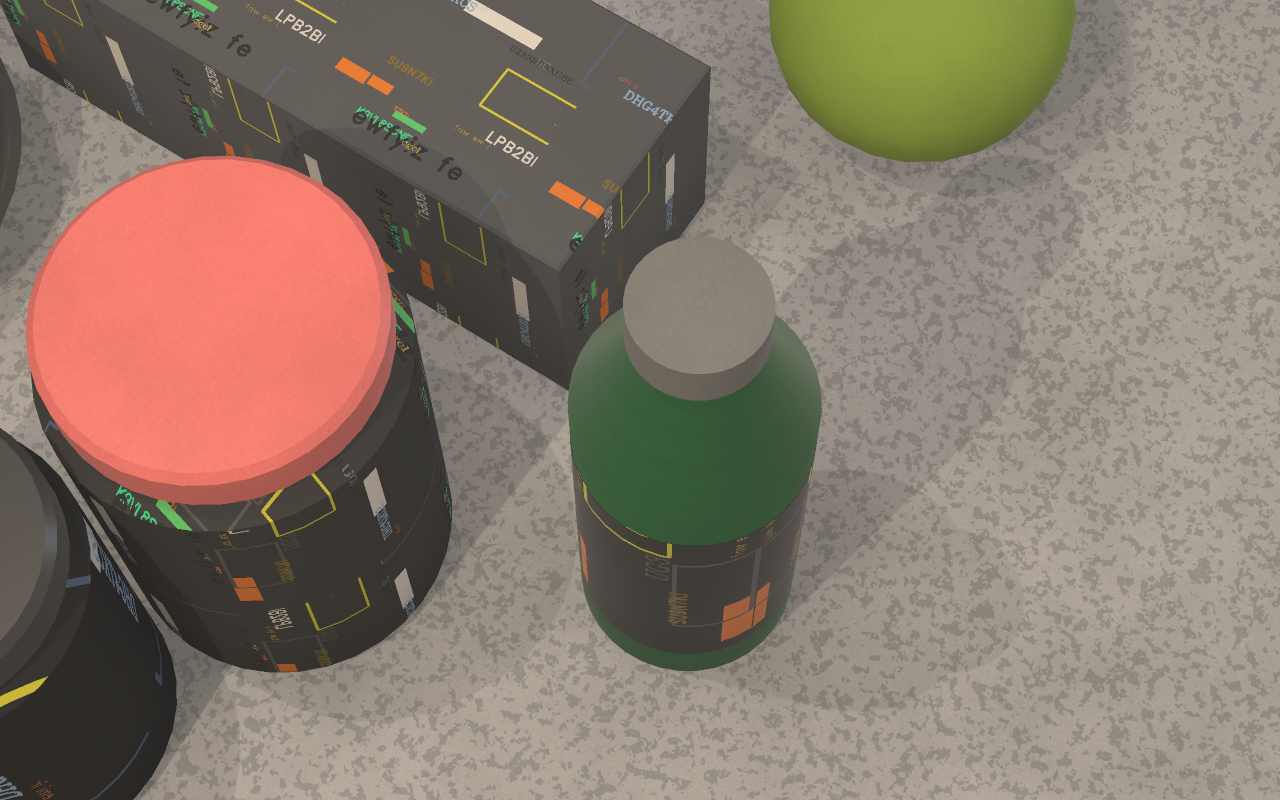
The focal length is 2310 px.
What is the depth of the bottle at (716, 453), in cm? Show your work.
Physical size ≈ 5.2 cm
Endpoints: (571, 453), (814, 453)
Size in pixels = 814 - 571 = 243 px
Distance from the camera = focal length * physical size / size in pixels = 2310 * 5.2 / 243 = 49.4 cm
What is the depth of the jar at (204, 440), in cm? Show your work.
Physical size ≈ 8.2 cm
Endpoints: (92, 511), (410, 310)
Size in pixels = sqrt((410 - 92)^2 + (511 - 310)^2) = 376 px
Distance from the camera = focal length * physical size / size in pixels = 2310 * 8.2 / 376 = 50.4 cm
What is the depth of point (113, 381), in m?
0.479
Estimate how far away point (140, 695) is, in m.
0.542
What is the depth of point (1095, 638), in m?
0.592
